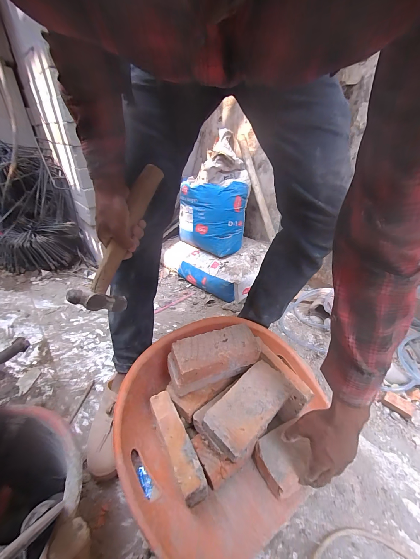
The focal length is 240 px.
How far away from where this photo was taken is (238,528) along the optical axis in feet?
1.340

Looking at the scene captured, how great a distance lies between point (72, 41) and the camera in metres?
0.328

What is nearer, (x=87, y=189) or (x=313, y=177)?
(x=313, y=177)

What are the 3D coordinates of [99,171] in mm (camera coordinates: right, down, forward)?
(-179, -174, 386)

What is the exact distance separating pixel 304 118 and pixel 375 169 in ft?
0.887

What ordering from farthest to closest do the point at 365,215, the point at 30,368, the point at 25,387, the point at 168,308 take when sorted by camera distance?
1. the point at 168,308
2. the point at 30,368
3. the point at 25,387
4. the point at 365,215

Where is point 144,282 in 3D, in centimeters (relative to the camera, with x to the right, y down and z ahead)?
(-15.2, 0.6, 55.5)

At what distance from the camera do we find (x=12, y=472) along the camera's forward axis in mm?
358

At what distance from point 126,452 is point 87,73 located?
2.074 feet

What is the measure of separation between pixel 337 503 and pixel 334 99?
708 millimetres

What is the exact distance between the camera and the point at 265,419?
0.428m

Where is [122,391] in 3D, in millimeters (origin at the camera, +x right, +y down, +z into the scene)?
(-180, 230, 490)

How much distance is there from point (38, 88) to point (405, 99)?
4.570ft

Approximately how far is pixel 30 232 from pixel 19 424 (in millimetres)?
1056

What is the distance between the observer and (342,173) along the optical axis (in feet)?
1.305

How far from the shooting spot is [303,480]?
15.96 inches

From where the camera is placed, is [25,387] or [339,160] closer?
[339,160]

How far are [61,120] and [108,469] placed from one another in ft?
3.712

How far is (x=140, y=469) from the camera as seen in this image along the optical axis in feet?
1.453

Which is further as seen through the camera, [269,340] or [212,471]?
[269,340]

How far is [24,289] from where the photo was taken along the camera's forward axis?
41.57 inches

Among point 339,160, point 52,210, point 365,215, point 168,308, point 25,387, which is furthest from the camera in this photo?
point 52,210

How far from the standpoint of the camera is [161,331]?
2.622 ft
